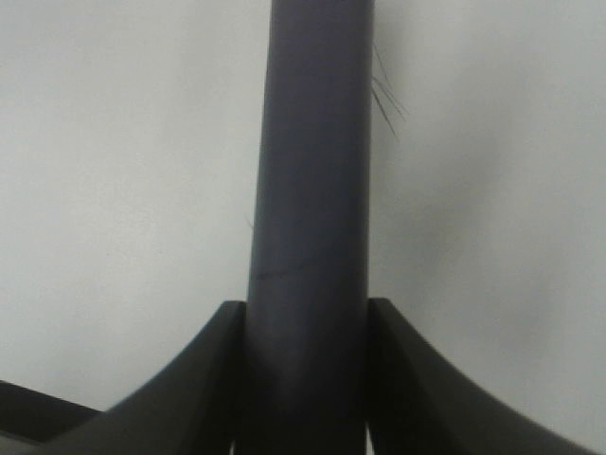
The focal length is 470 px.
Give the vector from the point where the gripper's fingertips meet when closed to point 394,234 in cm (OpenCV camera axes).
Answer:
(5.4, -1.7, 16.3)

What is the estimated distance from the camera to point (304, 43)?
111mm

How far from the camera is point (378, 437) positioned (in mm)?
103

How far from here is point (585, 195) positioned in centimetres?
29.1

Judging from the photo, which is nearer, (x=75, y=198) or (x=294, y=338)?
(x=294, y=338)

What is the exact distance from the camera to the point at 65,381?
0.27 metres

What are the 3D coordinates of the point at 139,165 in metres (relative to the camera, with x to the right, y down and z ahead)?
(-0.094, -0.026, 0.273)

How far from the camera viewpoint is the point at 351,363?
0.326ft

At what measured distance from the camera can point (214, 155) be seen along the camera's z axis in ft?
0.91

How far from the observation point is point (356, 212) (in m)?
0.10

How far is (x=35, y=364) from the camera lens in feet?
0.89

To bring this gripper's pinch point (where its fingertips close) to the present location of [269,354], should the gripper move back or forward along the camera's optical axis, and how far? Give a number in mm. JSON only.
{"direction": "back", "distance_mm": 23}

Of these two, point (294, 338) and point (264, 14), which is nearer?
point (294, 338)

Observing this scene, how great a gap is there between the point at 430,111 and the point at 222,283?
160mm

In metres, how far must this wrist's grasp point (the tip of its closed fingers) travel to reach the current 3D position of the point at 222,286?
0.16

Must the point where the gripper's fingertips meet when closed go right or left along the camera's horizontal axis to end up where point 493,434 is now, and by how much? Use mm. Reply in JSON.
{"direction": "right", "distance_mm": 26}

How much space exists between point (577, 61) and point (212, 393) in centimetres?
30.4

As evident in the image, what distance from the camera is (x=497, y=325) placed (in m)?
0.29

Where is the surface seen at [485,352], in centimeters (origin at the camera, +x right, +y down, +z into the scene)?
(10.9, 8.5, 28.7)

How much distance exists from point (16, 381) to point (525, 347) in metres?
0.30

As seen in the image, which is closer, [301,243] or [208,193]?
[301,243]

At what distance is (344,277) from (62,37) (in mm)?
250

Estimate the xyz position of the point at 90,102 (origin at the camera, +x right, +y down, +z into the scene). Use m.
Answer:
(-0.121, -0.061, 0.271)

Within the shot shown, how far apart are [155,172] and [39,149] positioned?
0.213ft

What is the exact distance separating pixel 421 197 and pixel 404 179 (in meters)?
0.01
